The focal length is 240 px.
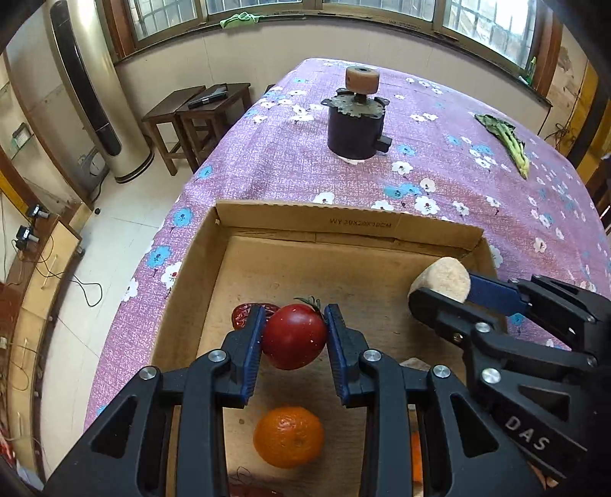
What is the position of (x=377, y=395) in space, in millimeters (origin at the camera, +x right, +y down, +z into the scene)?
(26, 45, 60)

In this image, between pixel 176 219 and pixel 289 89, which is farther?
pixel 289 89

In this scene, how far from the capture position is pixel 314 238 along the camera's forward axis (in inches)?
6.72

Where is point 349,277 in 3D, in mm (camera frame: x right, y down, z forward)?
(38, 18, 159)

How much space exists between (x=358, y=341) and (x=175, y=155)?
1.521m

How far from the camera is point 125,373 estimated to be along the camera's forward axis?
0.121 meters

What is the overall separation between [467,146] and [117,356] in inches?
18.55

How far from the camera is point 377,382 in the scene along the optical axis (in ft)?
0.214

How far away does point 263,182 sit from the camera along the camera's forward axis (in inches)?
8.16

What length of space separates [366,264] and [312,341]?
0.083 m

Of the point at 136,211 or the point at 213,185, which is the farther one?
the point at 136,211

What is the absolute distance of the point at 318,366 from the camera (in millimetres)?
129

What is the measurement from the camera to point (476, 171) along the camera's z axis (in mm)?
225

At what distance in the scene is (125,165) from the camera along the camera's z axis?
1.312 meters

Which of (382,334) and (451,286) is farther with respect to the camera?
(382,334)

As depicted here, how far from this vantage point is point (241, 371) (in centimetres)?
7.4

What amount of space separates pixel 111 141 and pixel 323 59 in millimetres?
1502
